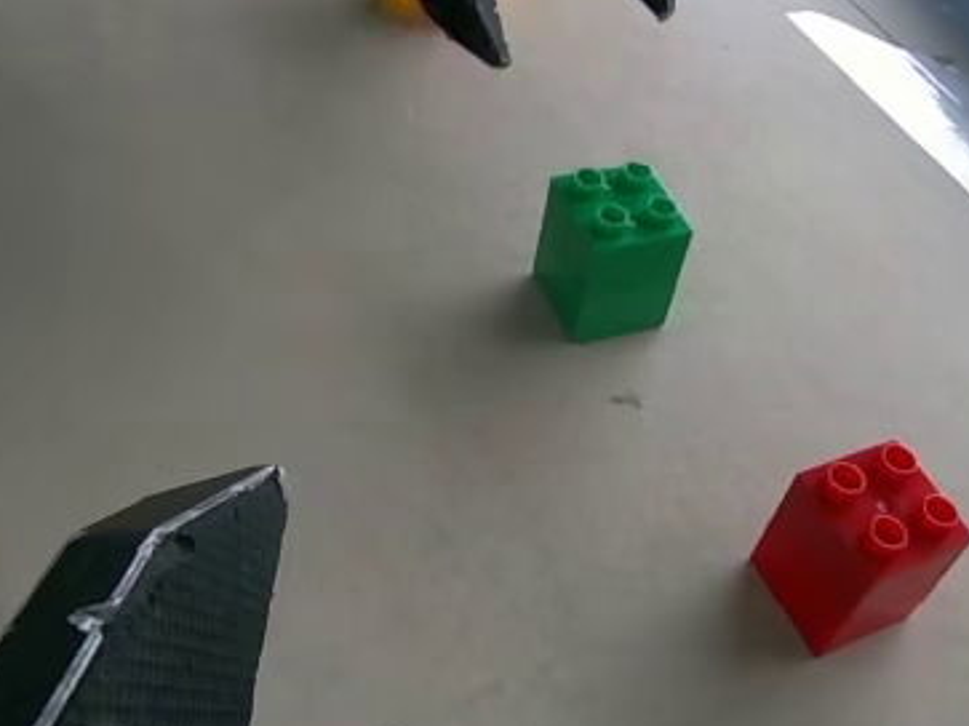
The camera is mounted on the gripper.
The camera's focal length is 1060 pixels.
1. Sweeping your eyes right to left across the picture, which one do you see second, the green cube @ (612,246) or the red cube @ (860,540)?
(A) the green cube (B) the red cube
A
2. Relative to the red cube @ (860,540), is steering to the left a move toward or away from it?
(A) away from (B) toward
A
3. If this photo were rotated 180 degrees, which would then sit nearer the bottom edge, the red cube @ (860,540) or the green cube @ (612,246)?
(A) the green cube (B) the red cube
A
